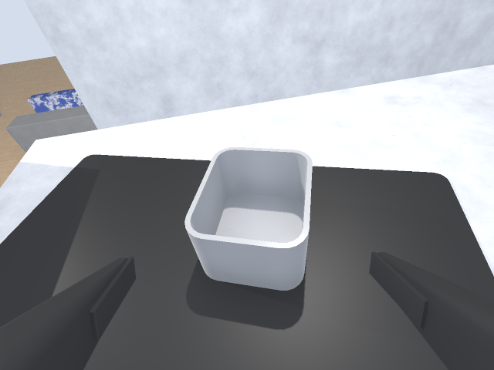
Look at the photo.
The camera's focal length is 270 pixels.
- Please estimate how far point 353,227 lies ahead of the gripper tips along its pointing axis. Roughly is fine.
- 14 cm.
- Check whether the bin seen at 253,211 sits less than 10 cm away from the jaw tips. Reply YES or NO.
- NO.
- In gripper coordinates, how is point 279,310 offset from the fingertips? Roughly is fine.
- 3 cm to the right, then 9 cm down, then 8 cm forward.
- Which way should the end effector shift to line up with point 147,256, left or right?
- Left.
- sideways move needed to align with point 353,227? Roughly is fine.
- 11 cm to the right.
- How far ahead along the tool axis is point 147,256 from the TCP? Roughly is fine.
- 15 cm.
